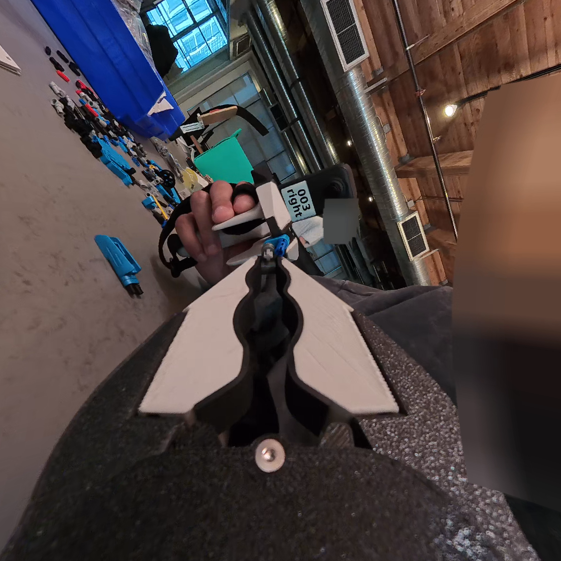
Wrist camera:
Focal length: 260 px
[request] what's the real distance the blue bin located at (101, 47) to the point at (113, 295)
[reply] 470 millimeters
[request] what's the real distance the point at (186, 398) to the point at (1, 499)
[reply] 83 millimeters
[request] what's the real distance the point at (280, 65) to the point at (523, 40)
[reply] 3545 millimeters
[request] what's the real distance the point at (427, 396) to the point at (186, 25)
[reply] 7013 millimeters
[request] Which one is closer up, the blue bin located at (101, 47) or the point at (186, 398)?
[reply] The point at (186, 398)
